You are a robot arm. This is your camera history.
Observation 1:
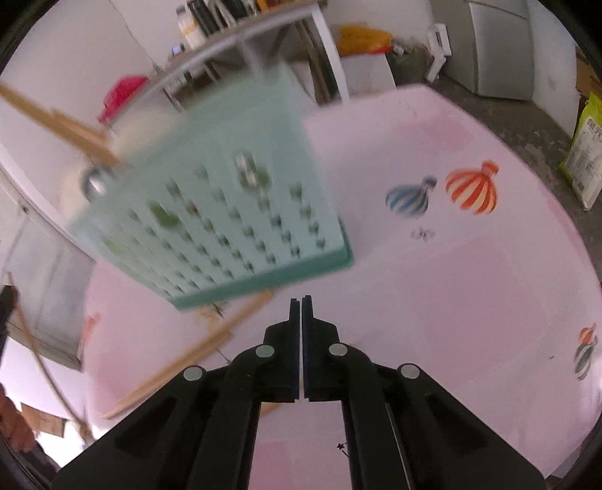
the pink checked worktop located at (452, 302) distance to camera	13 centimeters
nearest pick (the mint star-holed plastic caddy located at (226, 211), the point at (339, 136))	The mint star-holed plastic caddy located at (226, 211)
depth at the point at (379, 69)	109 centimeters
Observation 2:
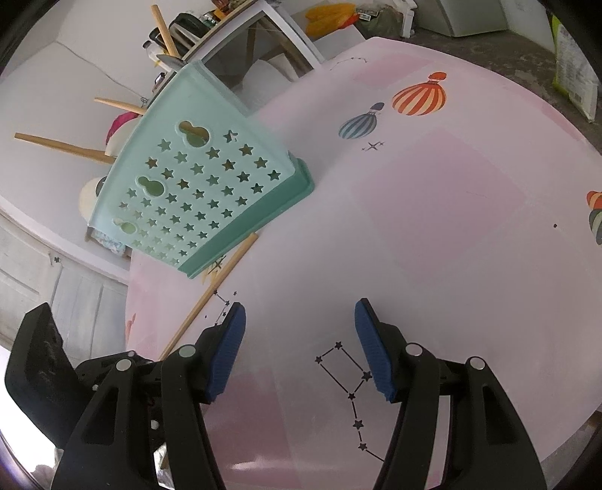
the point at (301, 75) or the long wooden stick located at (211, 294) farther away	The point at (301, 75)
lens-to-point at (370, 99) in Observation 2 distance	21 centimeters
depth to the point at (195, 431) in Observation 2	4 centimeters
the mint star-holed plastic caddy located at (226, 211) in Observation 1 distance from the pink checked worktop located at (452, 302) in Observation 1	15 centimeters
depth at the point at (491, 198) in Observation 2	10 centimeters
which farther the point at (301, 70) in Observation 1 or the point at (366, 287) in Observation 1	The point at (301, 70) in Observation 1
